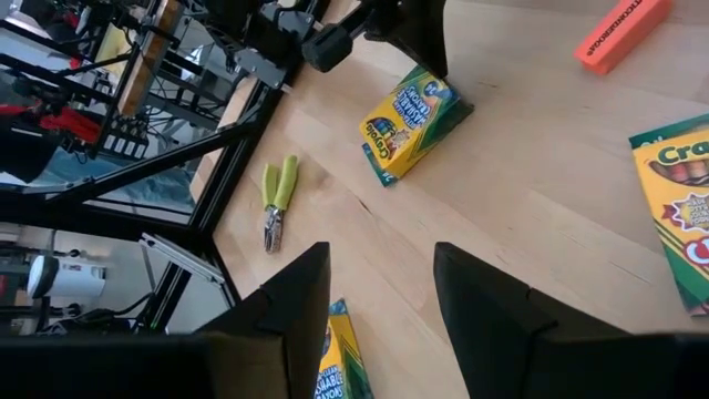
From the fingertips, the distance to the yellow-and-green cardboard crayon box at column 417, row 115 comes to 26 cm.
